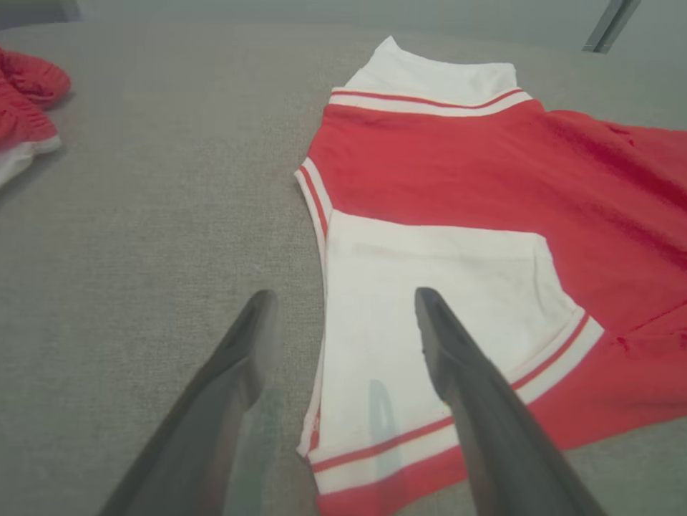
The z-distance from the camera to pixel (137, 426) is 15.1 centimeters.
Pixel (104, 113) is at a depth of 25.3 centimeters.
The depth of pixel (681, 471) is 16.4 centimeters.
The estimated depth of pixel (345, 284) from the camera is 18.5 centimeters.
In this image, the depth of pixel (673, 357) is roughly 17.8 centimeters.
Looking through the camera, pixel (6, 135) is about 19.2 centimeters away.
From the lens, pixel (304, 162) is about 22.7 centimeters away.
